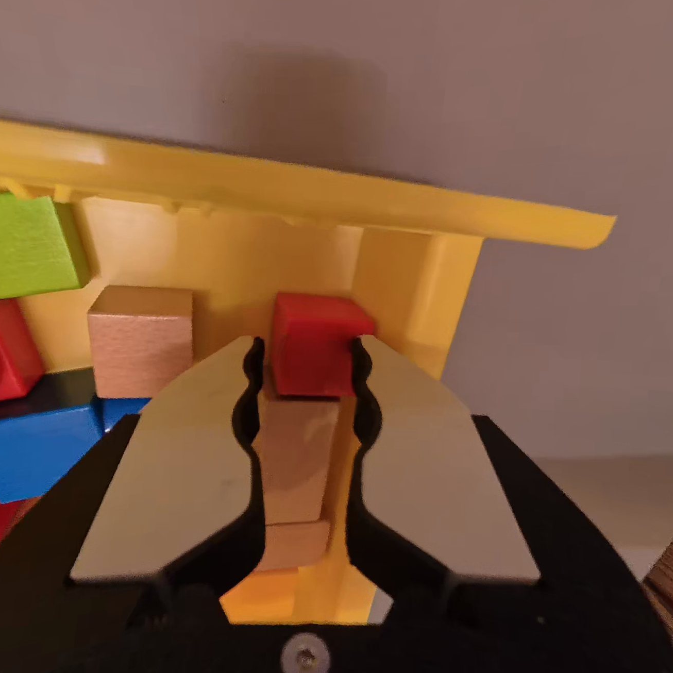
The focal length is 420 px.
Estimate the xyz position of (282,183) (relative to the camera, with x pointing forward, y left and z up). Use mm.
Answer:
(55, 7, 19)

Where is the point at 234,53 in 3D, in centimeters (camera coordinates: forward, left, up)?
(13.4, 3.2, 8.5)

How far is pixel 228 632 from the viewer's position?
4.7cm

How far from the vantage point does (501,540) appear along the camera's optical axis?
6.6 centimetres

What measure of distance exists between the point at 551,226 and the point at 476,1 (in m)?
0.120

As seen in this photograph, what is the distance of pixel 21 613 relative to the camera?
0.050 metres

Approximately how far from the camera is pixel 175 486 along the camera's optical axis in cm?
7.1

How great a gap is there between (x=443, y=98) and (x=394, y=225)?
0.116m

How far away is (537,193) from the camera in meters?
0.179

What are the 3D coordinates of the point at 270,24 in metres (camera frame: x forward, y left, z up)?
(0.134, 0.021, 0.092)

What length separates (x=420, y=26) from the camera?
14.6 cm

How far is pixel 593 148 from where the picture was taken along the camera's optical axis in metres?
0.178

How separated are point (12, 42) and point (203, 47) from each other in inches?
2.04

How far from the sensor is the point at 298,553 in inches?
6.91

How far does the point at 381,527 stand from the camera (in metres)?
0.066

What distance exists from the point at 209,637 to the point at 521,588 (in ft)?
0.145
